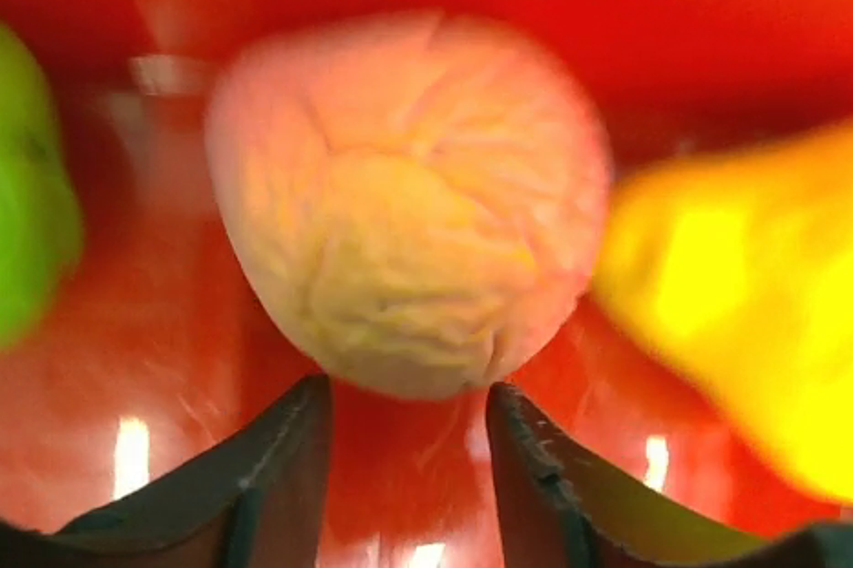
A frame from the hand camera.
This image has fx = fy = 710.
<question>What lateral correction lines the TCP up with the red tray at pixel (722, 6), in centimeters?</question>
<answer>Something like 5.1cm to the right.</answer>
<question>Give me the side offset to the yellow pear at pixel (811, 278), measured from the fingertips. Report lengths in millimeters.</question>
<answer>73mm to the right or so.</answer>
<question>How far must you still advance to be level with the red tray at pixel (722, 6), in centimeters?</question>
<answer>Estimated 2.9cm.</answer>
